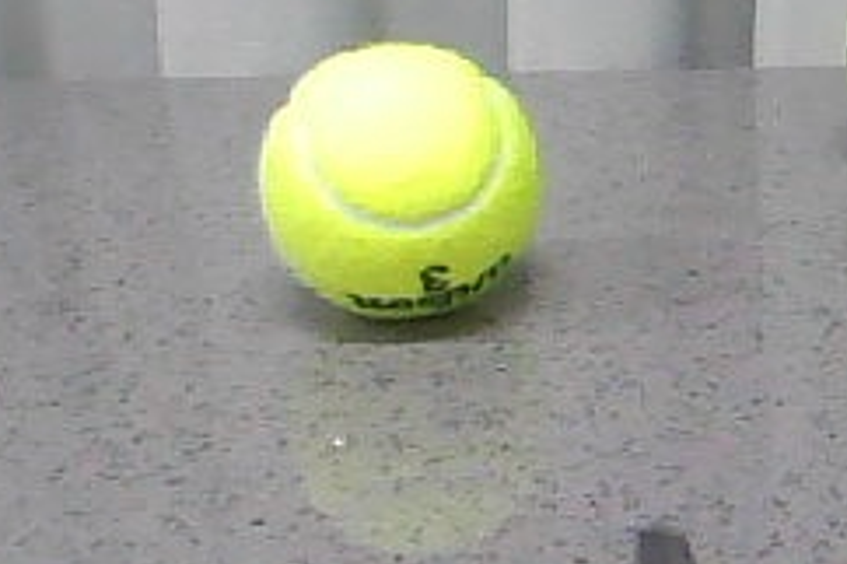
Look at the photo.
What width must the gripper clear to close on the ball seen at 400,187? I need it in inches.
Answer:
2.7 in.
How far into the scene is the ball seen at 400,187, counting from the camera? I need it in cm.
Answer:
40.2 cm.
